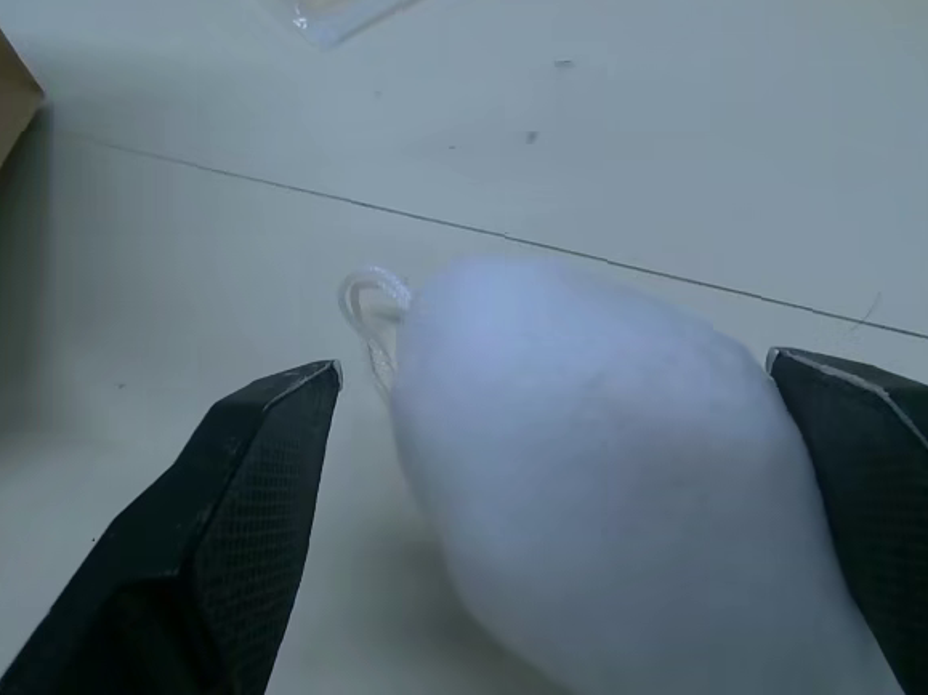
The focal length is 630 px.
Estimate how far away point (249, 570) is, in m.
0.07
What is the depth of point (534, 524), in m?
0.08
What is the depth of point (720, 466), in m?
0.08
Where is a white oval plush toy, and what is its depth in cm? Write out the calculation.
Position in the image: (606, 461)
Edge pixels: (449, 567), (797, 432)
Apparent size = sqrt((797 - 449)^2 + (567 - 432)^2) = 373 px
Real size: about 5.0 cm
Depth = focal length * real size / apparent size = 630 * 5.0 / 373 = 8.4 cm
